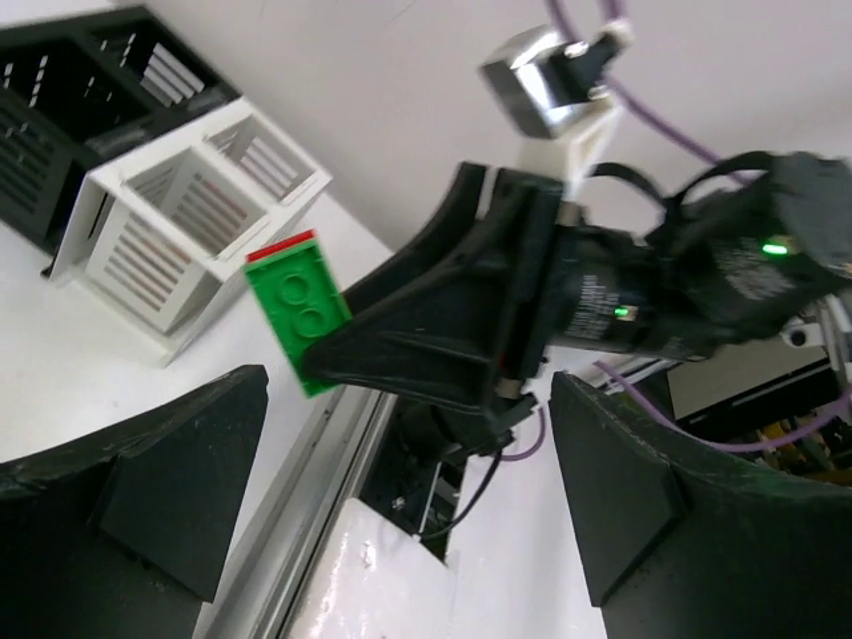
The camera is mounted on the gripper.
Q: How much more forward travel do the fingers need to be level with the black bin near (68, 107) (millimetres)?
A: Depth-wise, along the approach, the black bin near (68, 107) lies in front of the fingers by 305mm.
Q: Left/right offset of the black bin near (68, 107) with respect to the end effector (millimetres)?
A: The sideways correction needed to align the end effector with the black bin near (68, 107) is 277mm left.
